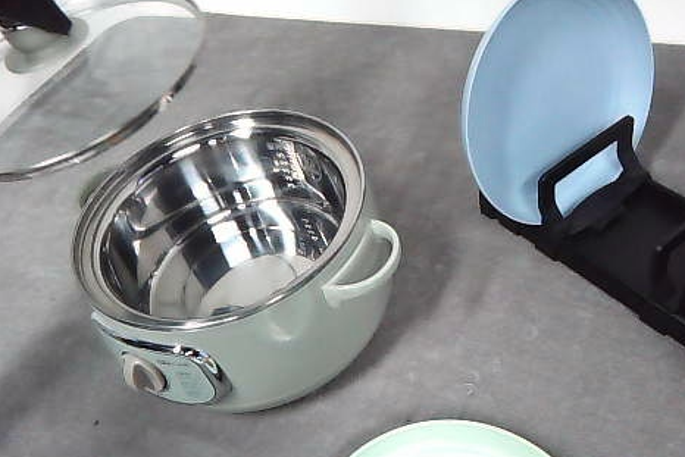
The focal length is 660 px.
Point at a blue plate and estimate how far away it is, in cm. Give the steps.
Position in the image: (563, 65)
Edge pixels: (469, 159), (641, 16)
Apparent span = sqrt((641 - 469)**2 + (159 - 16)**2) = 224 px
True span ~ 18.7 cm
Distance = focal length * true span / apparent span = 660 * 18.7 / 224 = 55.1 cm
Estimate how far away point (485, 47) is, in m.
0.51
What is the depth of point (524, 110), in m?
0.57
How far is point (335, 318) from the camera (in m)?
0.49
